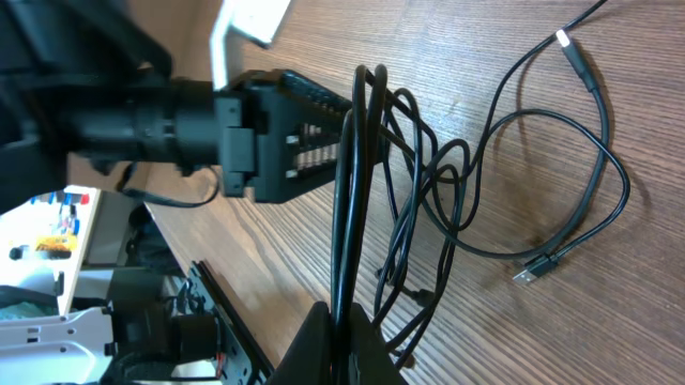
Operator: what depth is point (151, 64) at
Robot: 21.6 cm
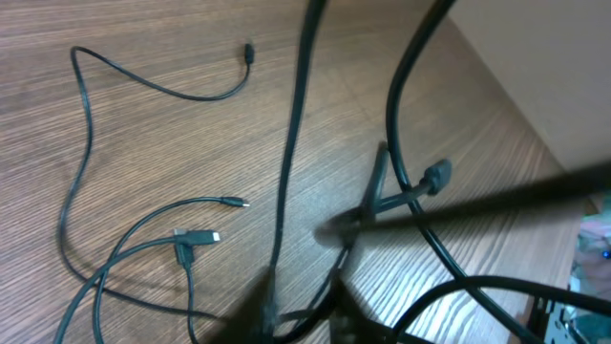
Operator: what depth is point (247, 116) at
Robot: 33.3 cm
